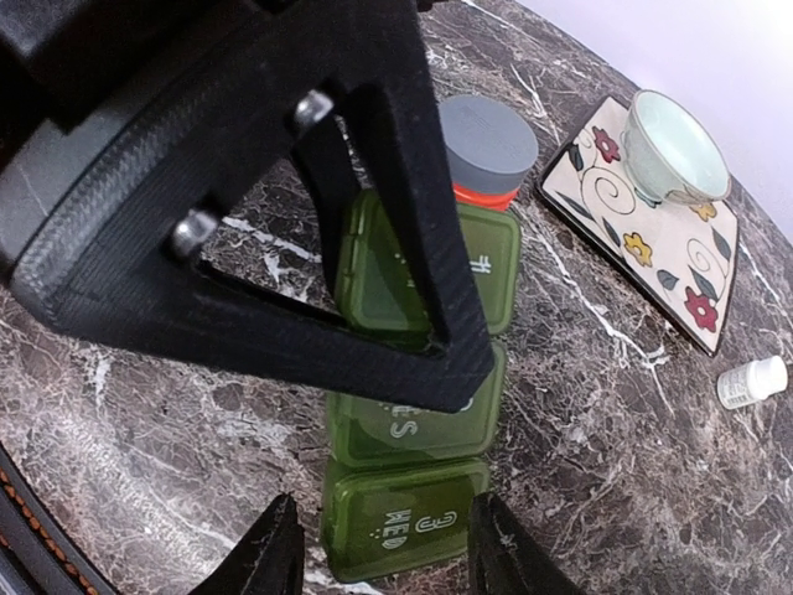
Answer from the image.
Turning the picture 90 degrees anticlockwise into portrait, which half would hold the bottle at <747, 384>, the top or bottom?
Answer:
top
A stop to keep the flowered tile at <673, 248> from being shoved away by the gripper should go on which side of the flowered tile at <673, 248>, right or left, in the camera's view?
Answer:
right
If I crop the image to keep only what lies left of the gripper, will the flowered tile at <673, 248> still be in the crop?
Answer:
no
